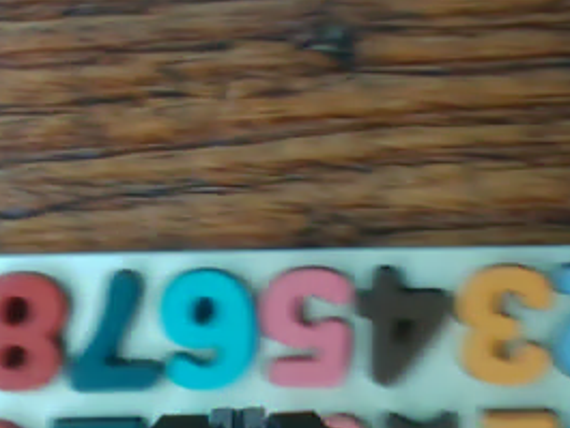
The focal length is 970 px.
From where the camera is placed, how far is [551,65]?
15.31 inches

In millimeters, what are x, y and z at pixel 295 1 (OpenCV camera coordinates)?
(4, -85, 382)

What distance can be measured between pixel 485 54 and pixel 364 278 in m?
0.101

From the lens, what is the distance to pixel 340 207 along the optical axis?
0.392 metres

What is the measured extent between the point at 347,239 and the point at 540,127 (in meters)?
0.090

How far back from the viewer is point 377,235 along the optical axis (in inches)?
15.52

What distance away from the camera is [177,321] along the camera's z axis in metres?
0.379

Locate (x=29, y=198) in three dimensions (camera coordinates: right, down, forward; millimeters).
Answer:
(-103, -6, 387)

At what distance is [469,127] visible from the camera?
1.282 feet

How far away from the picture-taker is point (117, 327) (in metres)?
0.379

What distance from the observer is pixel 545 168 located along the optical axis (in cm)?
39.4

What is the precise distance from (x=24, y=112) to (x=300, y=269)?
126 mm

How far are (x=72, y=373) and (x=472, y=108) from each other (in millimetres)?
189

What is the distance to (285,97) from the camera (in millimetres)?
386

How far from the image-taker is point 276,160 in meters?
0.389

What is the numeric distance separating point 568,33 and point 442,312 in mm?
122

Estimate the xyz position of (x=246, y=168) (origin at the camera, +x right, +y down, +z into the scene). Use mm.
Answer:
(-16, -18, 389)

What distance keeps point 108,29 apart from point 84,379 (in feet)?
0.452
